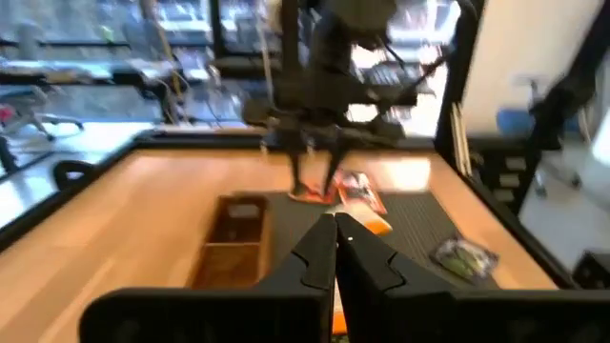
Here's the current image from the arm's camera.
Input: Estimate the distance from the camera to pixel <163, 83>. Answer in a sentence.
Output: That's 78.2 inches.
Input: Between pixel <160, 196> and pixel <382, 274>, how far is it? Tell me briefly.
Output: Approximately 21.6 inches.
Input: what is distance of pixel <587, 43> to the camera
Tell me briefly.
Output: Looks like 22.4 inches.
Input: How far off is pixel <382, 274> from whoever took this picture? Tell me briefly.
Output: 2.5 inches from the camera.
